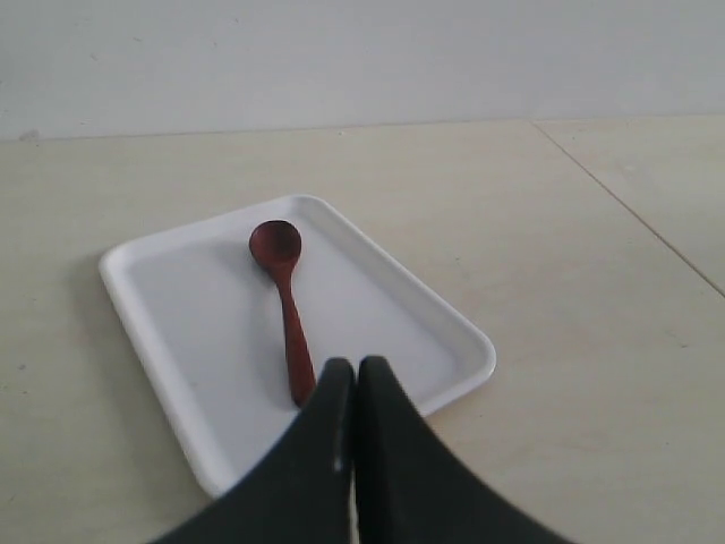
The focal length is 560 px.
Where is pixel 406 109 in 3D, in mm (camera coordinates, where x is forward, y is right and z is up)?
(666, 55, 165)

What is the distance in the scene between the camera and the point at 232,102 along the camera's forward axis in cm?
62.5

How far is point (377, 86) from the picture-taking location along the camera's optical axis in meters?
0.643

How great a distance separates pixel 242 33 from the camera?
1.909 feet

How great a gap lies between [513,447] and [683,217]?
328 mm

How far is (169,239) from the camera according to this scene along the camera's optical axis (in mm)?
462

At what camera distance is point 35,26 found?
547 mm

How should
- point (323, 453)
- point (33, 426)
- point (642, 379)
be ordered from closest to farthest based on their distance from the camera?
point (323, 453) < point (33, 426) < point (642, 379)

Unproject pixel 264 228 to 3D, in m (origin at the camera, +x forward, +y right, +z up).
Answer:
(0.451, -0.077, 0.015)

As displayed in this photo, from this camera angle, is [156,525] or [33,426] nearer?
[156,525]

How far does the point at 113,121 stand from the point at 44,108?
68 millimetres

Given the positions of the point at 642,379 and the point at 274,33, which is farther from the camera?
the point at 274,33

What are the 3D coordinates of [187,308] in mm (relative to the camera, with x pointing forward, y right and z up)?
(398, -123, -44)

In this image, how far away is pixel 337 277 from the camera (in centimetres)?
43.1

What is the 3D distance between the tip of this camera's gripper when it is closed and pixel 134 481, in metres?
0.224

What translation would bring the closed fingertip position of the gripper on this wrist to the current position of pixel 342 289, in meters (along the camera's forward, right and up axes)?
(0.300, -0.012, 0.000)

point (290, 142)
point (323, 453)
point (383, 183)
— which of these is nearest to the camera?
point (323, 453)

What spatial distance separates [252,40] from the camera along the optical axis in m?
0.587

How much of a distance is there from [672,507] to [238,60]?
53.8 cm

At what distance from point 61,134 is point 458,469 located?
65.5cm

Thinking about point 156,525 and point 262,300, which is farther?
point 262,300

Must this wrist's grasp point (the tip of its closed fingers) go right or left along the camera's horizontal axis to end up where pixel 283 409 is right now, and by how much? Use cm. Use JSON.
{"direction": "left", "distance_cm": 4.4}

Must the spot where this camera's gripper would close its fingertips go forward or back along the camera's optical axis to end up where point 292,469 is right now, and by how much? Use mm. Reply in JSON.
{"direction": "back", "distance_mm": 45}

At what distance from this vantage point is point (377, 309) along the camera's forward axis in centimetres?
40.2

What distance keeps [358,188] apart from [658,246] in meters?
0.270

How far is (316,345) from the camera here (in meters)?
0.372

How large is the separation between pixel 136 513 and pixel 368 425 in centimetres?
23.9
